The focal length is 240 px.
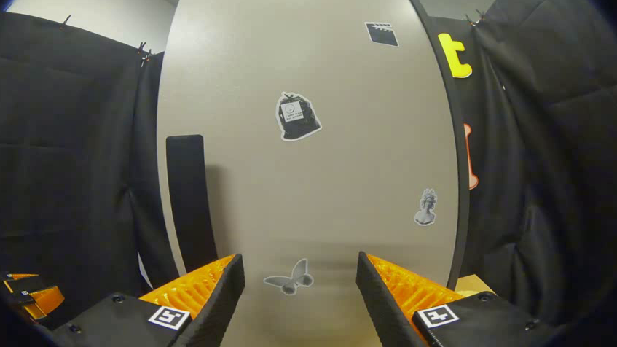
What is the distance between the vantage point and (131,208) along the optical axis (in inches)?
26.96

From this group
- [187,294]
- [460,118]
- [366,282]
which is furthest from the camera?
[460,118]

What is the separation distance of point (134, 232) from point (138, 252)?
9.2 centimetres

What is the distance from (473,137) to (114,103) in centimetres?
161.9

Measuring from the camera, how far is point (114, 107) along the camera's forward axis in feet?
2.501

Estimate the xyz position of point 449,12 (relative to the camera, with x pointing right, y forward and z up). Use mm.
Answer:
(788, 770, 964)

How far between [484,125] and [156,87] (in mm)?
1442

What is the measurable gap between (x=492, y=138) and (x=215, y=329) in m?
1.098

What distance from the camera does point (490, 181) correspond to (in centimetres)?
75.5

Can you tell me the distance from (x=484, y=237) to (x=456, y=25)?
1163 millimetres

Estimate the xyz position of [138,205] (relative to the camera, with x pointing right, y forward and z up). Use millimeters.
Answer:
(-633, 692, -147)

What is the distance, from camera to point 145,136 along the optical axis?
0.747 meters

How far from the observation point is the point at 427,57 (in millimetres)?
256

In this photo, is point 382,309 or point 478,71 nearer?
point 382,309

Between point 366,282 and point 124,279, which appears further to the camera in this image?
point 124,279

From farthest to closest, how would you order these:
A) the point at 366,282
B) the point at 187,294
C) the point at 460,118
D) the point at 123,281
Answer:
1. the point at 123,281
2. the point at 460,118
3. the point at 366,282
4. the point at 187,294

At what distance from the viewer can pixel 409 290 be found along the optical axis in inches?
3.79

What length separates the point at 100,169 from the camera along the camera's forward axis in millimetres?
690

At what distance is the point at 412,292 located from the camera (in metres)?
0.093

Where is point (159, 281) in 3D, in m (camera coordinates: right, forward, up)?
(-0.557, 0.654, -0.481)

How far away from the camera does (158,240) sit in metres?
0.672

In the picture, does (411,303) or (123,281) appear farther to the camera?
(123,281)

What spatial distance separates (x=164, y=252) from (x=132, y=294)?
1.014 feet
